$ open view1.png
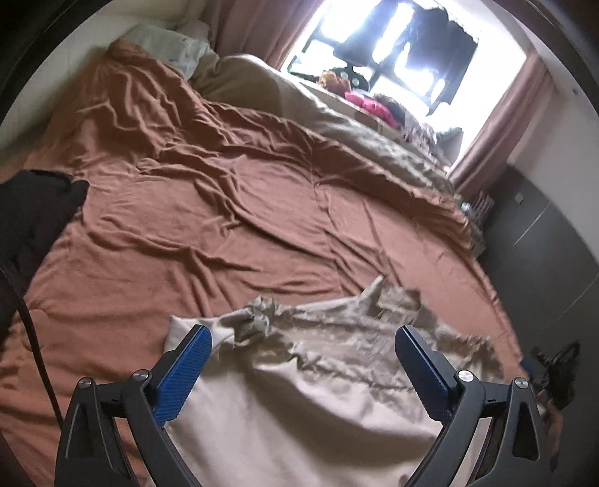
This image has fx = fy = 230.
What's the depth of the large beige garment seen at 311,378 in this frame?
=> 22.7 cm
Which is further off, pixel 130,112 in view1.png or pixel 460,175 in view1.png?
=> pixel 460,175 in view1.png
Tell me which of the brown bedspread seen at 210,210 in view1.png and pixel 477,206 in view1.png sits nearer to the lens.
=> the brown bedspread seen at 210,210 in view1.png
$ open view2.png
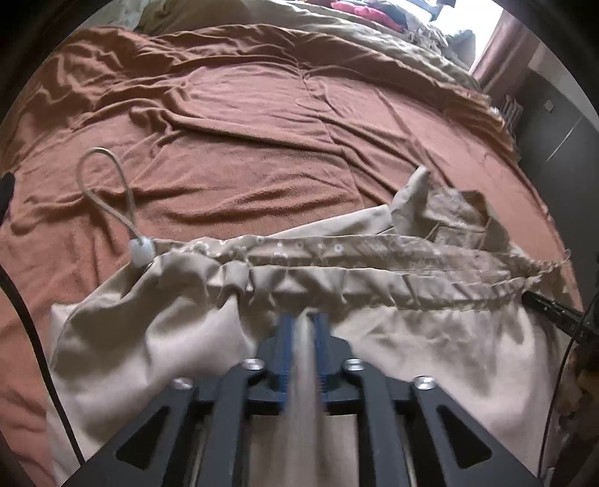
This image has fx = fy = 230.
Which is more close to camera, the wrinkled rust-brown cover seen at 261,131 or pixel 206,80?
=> the wrinkled rust-brown cover seen at 261,131
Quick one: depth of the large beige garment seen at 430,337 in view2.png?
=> 13.5 cm
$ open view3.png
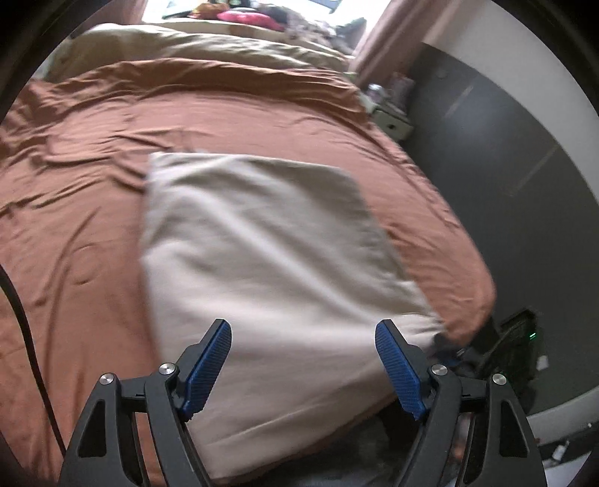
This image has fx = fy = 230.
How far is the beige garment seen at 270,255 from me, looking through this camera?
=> 23.8 cm
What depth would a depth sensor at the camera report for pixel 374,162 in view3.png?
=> 57.9 cm
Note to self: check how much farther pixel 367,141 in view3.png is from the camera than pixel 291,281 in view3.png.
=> 41.4 cm
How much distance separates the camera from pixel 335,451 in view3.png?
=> 53.7 cm
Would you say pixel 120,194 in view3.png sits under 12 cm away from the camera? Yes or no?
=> no
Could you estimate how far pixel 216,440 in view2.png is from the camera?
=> 4.3 cm
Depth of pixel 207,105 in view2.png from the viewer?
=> 23.3 cm
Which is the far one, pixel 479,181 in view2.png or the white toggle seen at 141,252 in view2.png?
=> pixel 479,181 in view2.png
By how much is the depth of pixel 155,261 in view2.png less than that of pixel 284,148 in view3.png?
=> 34.2 cm
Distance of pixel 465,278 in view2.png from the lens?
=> 15.8 cm
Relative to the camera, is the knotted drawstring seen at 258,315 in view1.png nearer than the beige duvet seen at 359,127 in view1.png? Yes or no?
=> yes
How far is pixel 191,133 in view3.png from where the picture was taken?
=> 37.3 cm
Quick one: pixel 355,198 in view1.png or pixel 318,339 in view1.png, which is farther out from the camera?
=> pixel 355,198 in view1.png
